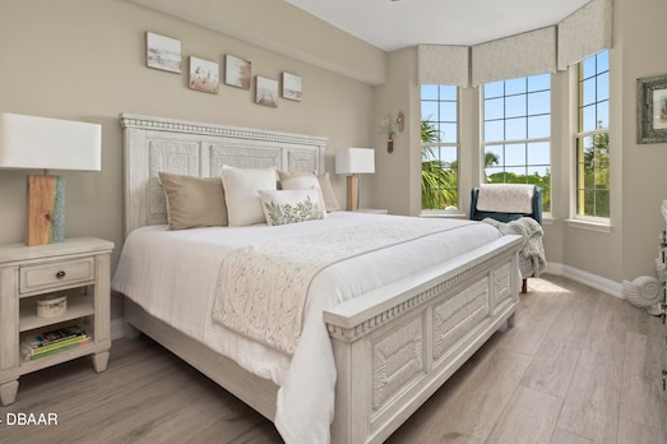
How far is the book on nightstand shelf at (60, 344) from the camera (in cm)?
208.2
